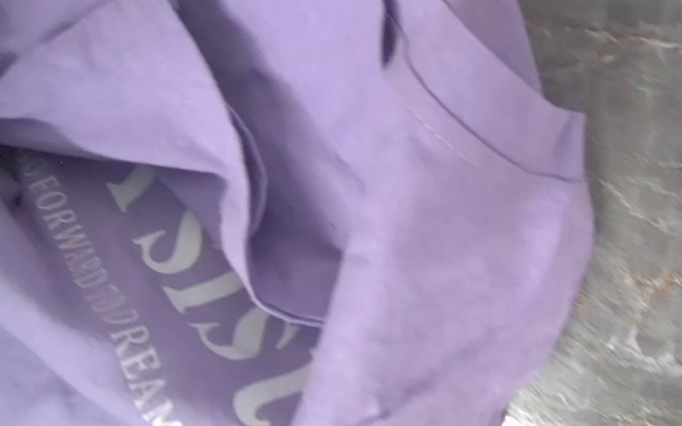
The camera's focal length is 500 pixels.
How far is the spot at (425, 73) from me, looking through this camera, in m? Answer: 0.133 meters.
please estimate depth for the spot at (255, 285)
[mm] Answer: 182 millimeters.
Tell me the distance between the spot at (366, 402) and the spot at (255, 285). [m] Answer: 0.059 meters.
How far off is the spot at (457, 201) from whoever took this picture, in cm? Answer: 13.4 centimeters.
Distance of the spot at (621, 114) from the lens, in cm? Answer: 13.6 centimeters.
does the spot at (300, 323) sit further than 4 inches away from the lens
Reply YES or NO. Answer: YES.
